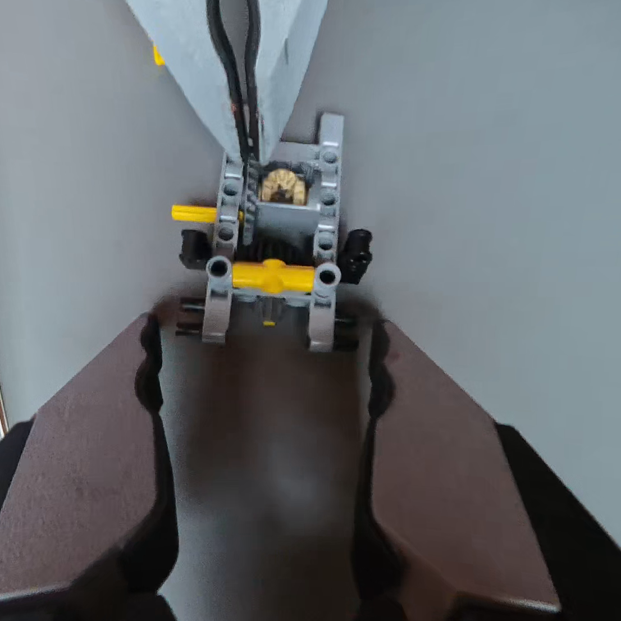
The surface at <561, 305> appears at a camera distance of seventeen centimetres.
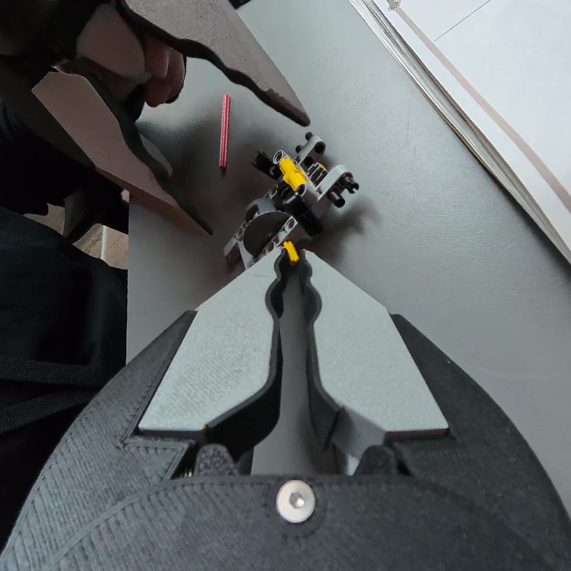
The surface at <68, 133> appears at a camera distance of sixteen centimetres.
